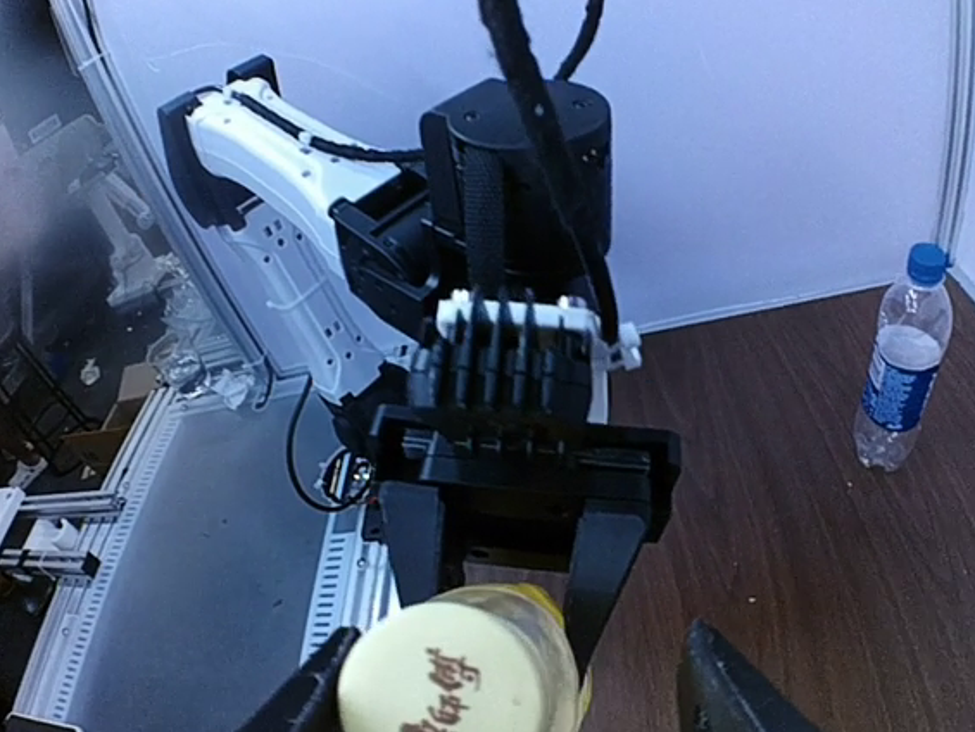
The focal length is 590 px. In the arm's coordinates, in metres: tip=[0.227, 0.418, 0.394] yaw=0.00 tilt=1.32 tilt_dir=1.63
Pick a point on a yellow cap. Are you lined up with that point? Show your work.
Yellow cap: pixel (456, 698)
Spot straight below the gripper: (525, 662)
Gap right in the image ≈ -0.005 m
Gap up in the image ≈ -0.014 m
Image right, in the arm's axes = (cos(yaw), sin(yaw)) = (cos(0.00), sin(0.00)) = (1.000, 0.000)
Image up, in the arm's axes = (-sin(yaw), cos(yaw)) = (0.000, 1.000)
Move = gap right · image right + gap up · image up = -0.005 · (1.000, 0.000) + (-0.014) · (0.000, 1.000) = (-0.005, -0.014) m
New position = tip + move = (0.227, 0.418) + (-0.005, -0.014) = (0.222, 0.404) m
Length of the move = √((-0.005)² + (-0.014)²) = 0.015 m
Lined up (within 0.02 m)? 0.015 < 0.02, so yes
